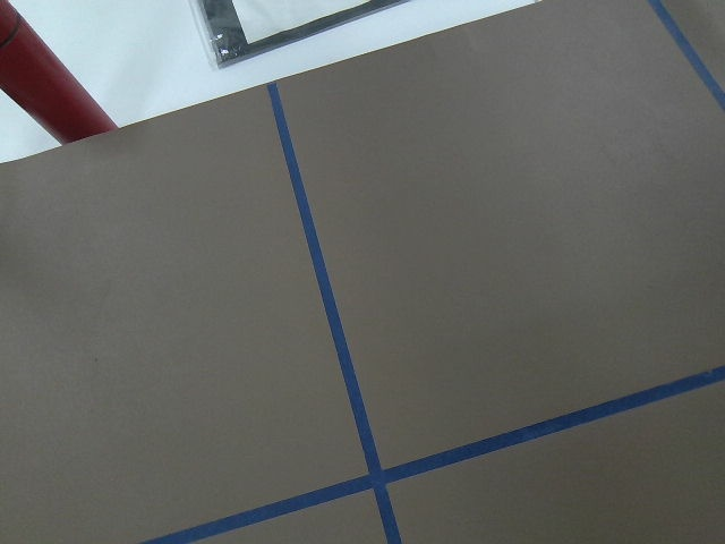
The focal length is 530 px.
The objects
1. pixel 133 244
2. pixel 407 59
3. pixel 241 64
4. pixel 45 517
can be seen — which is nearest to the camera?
pixel 45 517

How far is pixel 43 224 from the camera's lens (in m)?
0.515

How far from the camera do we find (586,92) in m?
0.503

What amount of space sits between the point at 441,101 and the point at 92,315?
38.4 centimetres

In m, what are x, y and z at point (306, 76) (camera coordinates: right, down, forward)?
(-0.059, -0.206, 0.546)

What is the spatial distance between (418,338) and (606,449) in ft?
0.531

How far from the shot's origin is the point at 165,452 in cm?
42.5

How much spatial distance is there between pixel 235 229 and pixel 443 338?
0.216 meters

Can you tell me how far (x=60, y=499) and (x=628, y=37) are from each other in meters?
0.662

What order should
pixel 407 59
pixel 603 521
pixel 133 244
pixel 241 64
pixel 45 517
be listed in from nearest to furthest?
pixel 603 521, pixel 45 517, pixel 133 244, pixel 407 59, pixel 241 64

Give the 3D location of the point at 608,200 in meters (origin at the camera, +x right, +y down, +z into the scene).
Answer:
(0.215, -0.066, 0.461)

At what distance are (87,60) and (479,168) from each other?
584 millimetres

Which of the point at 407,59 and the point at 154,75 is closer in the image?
the point at 407,59

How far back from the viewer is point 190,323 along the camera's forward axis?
46.2 centimetres

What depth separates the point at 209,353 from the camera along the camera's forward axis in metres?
0.451

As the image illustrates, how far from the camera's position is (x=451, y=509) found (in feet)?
1.272

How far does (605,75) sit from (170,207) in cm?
43.9

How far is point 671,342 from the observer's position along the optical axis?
0.412 m

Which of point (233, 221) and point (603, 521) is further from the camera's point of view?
point (233, 221)

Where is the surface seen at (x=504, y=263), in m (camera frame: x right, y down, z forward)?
(0.121, -0.010, 0.451)

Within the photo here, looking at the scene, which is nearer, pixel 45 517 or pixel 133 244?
pixel 45 517

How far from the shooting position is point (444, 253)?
460 mm

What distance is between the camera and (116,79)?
71.2 cm
